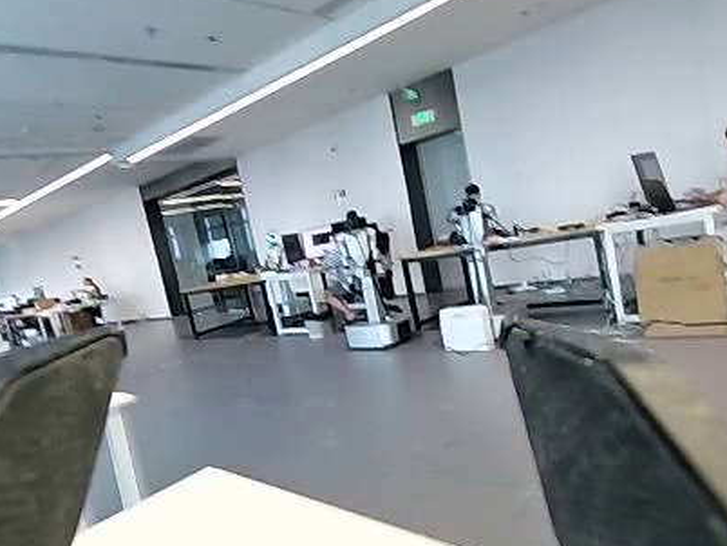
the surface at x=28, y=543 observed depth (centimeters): 6.6
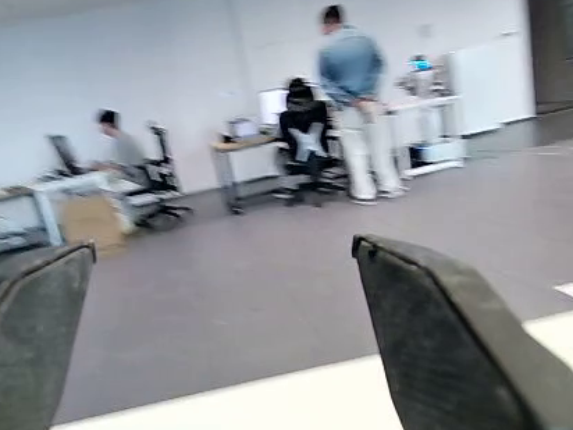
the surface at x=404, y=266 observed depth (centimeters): 8.2
